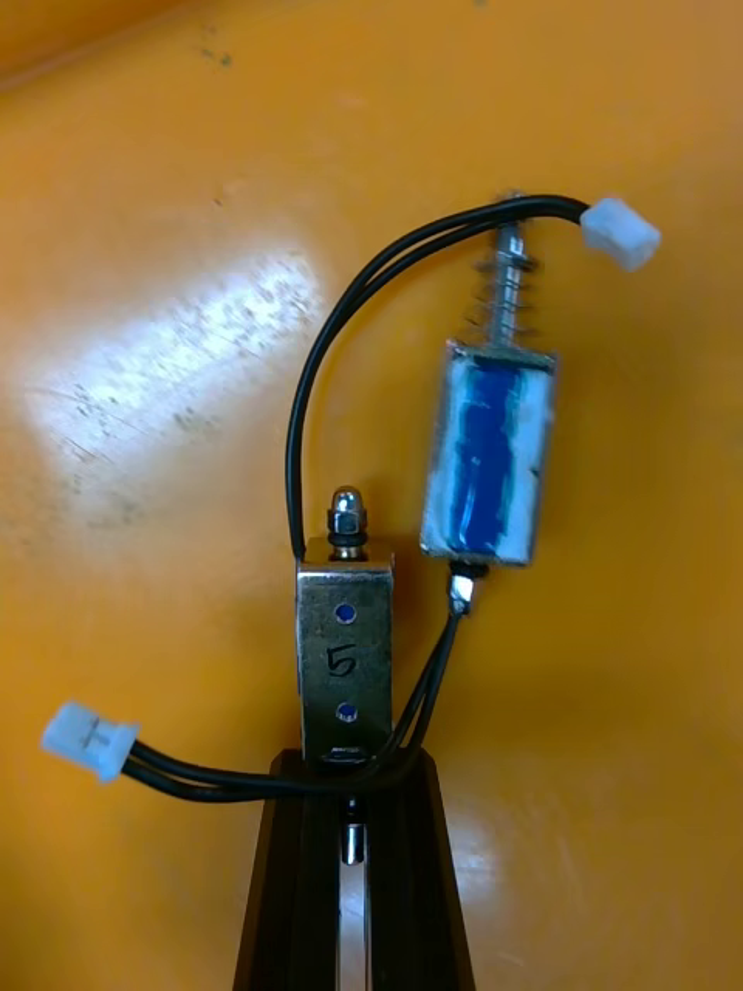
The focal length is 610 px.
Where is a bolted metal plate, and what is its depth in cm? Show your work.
Location: (344, 624)
Opposite edges: (297, 650), (390, 651)
Size in pixels = sqrt((390 - 297)^2 + (651 - 650)^2) = 93 px
Actual size ≈ 1.3 cm
Depth = focal length * actual size / size in pixels = 610 * 1.3 / 93 = 8.5 cm
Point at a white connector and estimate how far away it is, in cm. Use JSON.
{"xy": [78, 734], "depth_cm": 10.6}
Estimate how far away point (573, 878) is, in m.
0.105
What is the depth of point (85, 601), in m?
0.104
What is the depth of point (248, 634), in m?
0.103
